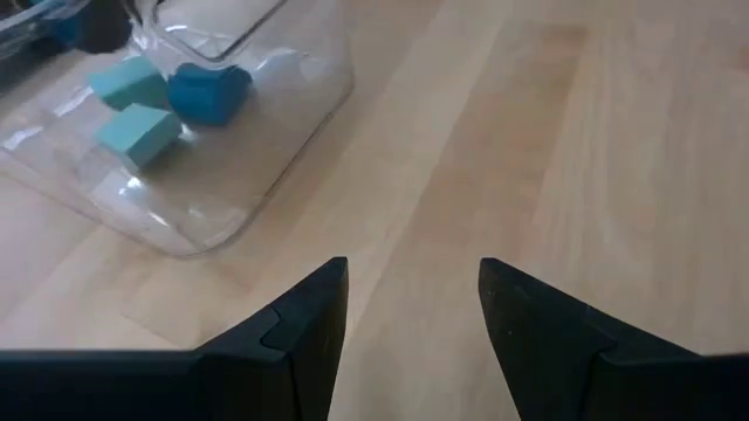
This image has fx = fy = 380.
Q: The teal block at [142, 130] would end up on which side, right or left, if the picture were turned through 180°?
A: right
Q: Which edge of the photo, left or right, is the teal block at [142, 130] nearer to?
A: left
